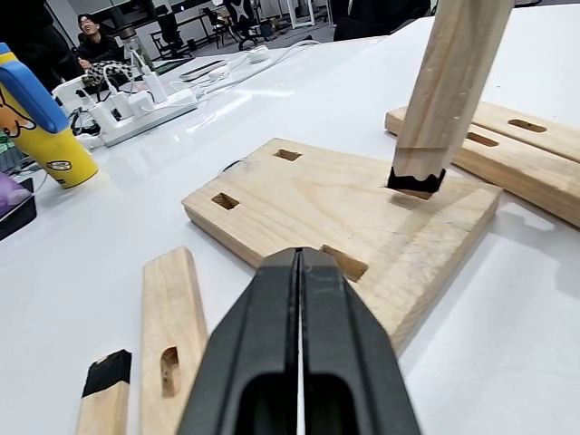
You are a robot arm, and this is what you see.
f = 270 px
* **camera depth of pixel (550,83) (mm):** 292
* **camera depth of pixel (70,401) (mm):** 178
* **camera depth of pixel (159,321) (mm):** 179
